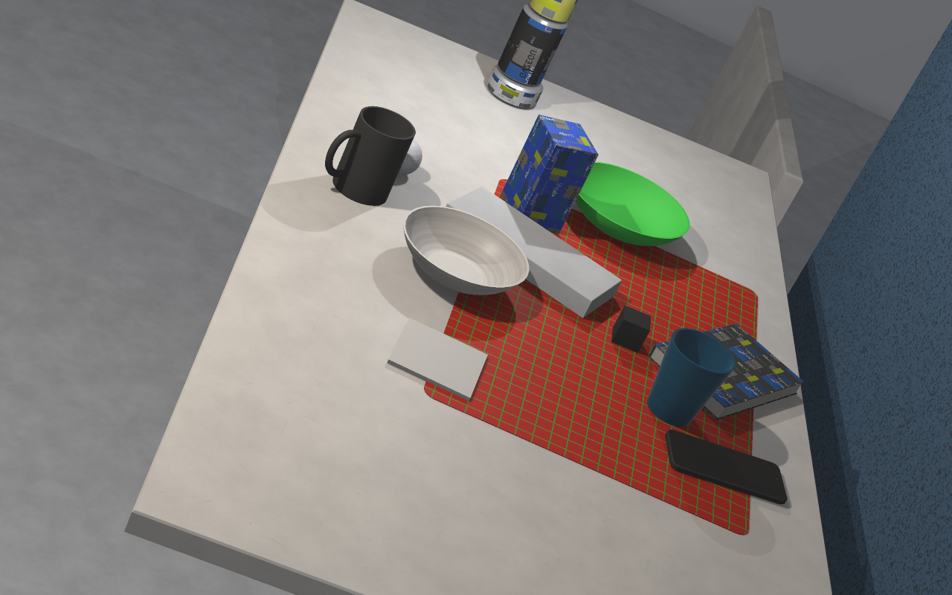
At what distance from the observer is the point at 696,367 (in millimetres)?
2038

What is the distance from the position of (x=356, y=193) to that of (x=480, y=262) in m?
0.18

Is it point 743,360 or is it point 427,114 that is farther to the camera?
point 427,114

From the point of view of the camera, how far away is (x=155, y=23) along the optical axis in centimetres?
410.9

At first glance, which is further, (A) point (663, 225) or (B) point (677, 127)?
(B) point (677, 127)

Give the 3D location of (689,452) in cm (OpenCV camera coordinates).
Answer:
(25.3, 18.4, 204.4)

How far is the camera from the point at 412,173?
236.6 centimetres

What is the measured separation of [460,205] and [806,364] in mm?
765

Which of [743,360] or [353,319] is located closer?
[353,319]

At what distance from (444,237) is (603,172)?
1.294 ft

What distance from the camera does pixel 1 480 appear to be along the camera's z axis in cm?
264.5

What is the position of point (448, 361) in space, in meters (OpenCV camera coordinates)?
(-0.032, 0.074, 2.007)

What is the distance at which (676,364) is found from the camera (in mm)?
2053

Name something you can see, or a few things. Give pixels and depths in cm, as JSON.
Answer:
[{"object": "block", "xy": [631, 329], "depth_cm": 218.9}, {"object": "mug", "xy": [371, 155], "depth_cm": 220.5}]

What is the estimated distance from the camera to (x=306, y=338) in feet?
6.37

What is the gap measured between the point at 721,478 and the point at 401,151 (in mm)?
585

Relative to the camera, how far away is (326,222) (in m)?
2.17

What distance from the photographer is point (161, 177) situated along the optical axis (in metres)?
3.55
